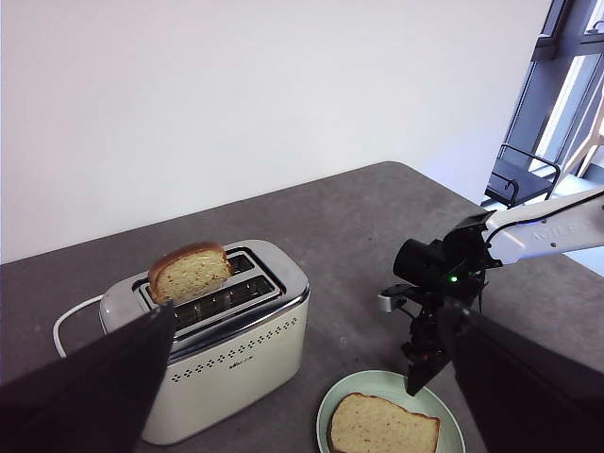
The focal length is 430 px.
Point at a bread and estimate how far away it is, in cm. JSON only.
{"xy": [368, 424], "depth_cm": 56.4}
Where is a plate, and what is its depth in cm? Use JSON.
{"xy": [387, 384], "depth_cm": 63.5}
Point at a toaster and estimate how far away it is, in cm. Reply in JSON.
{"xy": [238, 342], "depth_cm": 50.4}
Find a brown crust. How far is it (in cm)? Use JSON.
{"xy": [166, 260], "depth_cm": 52.7}
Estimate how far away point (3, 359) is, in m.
0.649
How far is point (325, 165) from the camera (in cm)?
118.1
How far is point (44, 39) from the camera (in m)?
0.671
